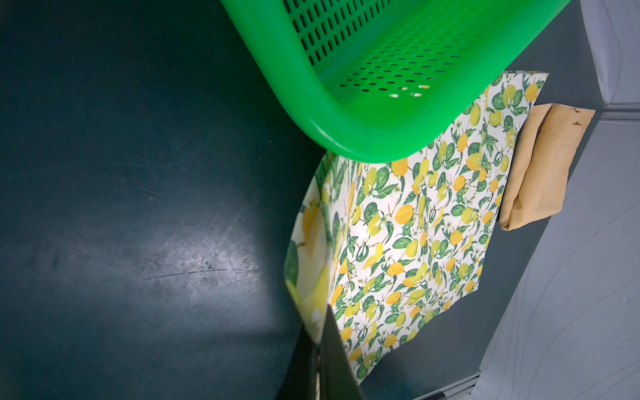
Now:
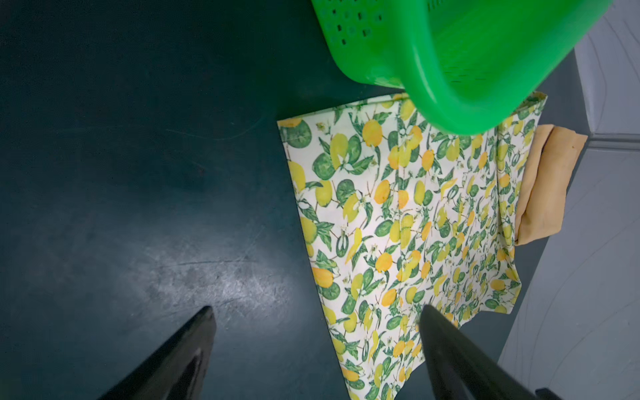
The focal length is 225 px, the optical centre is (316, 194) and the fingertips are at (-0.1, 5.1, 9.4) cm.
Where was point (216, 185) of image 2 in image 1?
[170, 206]
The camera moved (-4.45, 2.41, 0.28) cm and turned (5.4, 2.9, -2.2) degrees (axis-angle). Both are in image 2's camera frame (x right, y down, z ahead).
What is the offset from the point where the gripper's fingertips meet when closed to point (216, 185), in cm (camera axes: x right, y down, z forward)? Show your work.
Same point in image 1: (170, 206)
Lens distortion: small
With the camera's turn undone = (170, 206) rotated by (-5.4, -2.9, 2.2) degrees = (151, 222)
Shift in x = 151 - 216 = -65 px
Pixels from centre = 151 - 316 = -165 px
Depth = (focal length * move right - pixels from centre * move ahead) / shift = (225 * (-4.45) - (-165) * 0.28) / (-65) = (-1001.25 - (-46.2)) / (-65) = -955.05 / (-65) = 14.7 cm
Right of the camera = (x - centre x) * depth / focal length = (216 - 316) * 14.7 / 225 = -6.5 cm
Down from the camera = (y - centre y) * depth / focal length = (185 - 194) * 14.7 / 225 = -0.6 cm
Offset = (right, down, depth) - fingertips = (-6.5, -0.6, 14.7) - (-0.1, 5.1, 9.4) = (-6.4, -5.7, 5.3) cm
Between the fingers? no
